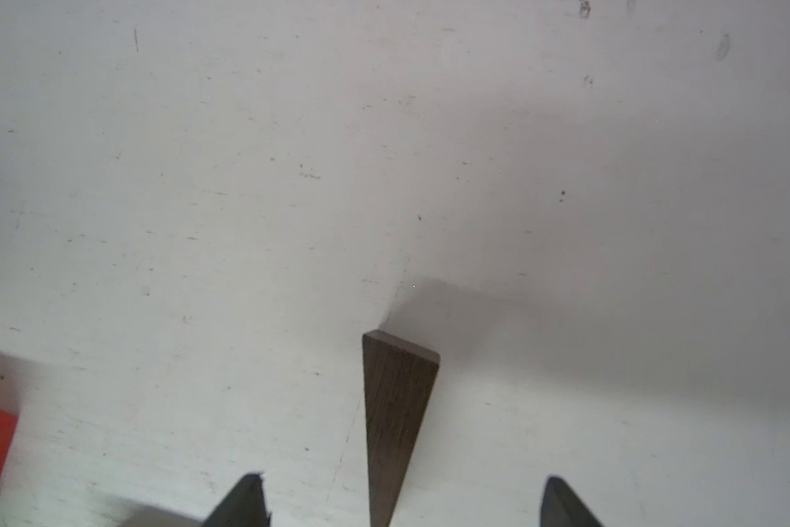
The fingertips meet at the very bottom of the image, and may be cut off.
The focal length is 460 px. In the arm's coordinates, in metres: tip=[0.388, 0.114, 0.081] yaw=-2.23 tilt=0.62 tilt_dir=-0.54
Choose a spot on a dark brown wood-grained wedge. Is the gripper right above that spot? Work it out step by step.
Dark brown wood-grained wedge: pixel (403, 364)
Spot straight below the gripper: (406, 441)
Gap right in the image ≈ -0.001 m
Gap up in the image ≈ 0.023 m
Image right, in the arm's axes = (cos(yaw), sin(yaw)) = (cos(-2.23), sin(-2.23)) = (-0.612, -0.790)
Image up, in the arm's axes = (-sin(yaw), cos(yaw)) = (0.790, -0.612)
Move = gap right × image right + gap up × image up = -0.001 × (-0.612, -0.790) + 0.023 × (0.790, -0.612) = (0.019, -0.013) m
Target = tip + move = (0.388, 0.114) + (0.019, -0.013) = (0.407, 0.101) m
Length of the move = √(0.019² + (-0.013)²) = 0.023 m
Lined up (within 0.02 m)? 0.023 ≥ 0.02, so no
